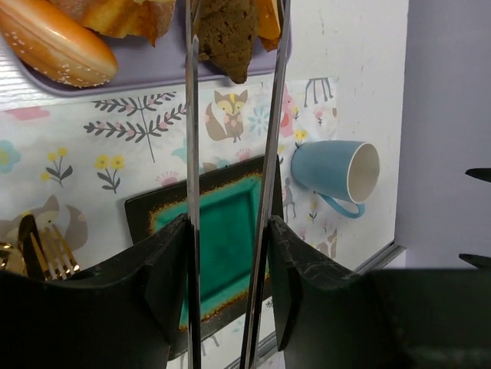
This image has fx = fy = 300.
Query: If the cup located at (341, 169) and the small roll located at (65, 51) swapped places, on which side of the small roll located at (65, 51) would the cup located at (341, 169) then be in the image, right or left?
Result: left
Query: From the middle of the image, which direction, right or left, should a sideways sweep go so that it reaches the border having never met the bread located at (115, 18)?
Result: right
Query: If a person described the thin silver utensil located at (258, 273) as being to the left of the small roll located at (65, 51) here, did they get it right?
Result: no
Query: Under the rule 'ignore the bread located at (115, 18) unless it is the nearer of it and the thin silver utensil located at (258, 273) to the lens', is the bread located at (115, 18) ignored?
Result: yes
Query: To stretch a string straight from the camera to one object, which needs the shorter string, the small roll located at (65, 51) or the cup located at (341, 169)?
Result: the small roll
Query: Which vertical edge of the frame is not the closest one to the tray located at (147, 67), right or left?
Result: right
